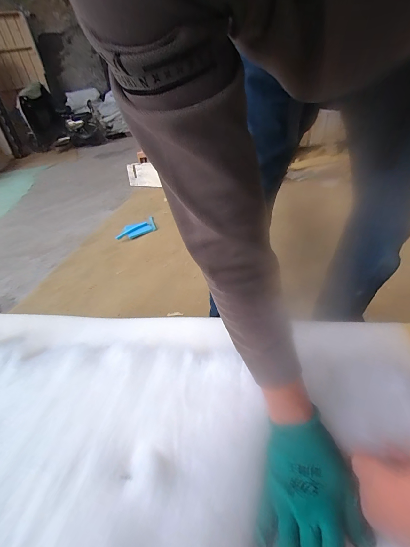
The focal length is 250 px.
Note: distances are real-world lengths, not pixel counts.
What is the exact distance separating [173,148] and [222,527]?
428 millimetres

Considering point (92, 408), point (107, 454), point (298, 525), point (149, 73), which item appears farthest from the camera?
point (92, 408)

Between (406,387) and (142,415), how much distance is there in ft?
1.398

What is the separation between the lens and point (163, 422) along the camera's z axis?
40.1 cm

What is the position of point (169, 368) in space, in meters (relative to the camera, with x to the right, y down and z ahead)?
(-0.066, 0.178, 0.465)

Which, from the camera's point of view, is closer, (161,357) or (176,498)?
(176,498)

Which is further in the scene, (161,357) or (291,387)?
(161,357)

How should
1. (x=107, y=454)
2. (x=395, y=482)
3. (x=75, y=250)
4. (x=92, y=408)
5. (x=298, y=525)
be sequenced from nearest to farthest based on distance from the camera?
(x=395, y=482) → (x=298, y=525) → (x=107, y=454) → (x=92, y=408) → (x=75, y=250)

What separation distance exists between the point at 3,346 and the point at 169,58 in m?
0.641

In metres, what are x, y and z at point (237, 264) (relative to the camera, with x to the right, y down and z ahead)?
(0.033, -0.010, 0.255)

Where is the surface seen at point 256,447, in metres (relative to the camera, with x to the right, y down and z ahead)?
(0.074, 0.250, 0.354)

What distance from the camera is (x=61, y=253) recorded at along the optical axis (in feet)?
5.344

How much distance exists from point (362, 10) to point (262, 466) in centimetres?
48.0

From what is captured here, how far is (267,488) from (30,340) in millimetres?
554

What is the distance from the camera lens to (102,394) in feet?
1.443

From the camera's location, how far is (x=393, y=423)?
34.7 cm

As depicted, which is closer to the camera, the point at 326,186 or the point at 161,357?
the point at 161,357

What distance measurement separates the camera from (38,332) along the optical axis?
0.586 metres

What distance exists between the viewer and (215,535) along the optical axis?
297 millimetres

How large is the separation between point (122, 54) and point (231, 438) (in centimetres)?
45.3

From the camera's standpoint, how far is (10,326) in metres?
0.598

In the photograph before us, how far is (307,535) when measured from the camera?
0.279 meters

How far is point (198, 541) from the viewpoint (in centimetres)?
29.4
